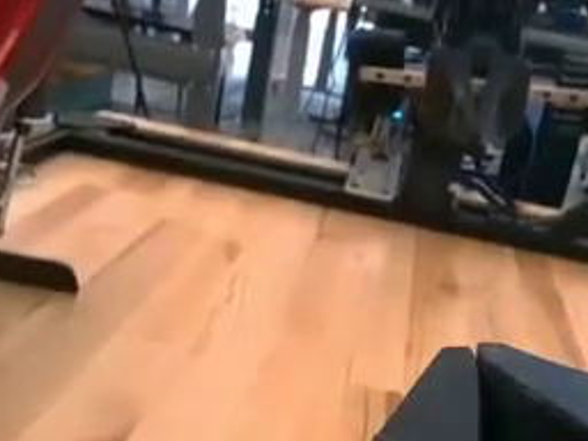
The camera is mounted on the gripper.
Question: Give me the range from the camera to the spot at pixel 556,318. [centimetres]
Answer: 59.2 cm from the camera.

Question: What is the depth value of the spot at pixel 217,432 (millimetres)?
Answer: Roughly 390 mm from the viewpoint.

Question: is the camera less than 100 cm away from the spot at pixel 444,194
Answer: yes

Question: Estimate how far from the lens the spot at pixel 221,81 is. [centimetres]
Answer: Looks like 241.9 cm.

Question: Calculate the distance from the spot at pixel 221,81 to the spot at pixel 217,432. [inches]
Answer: That's roughly 83.0 in.

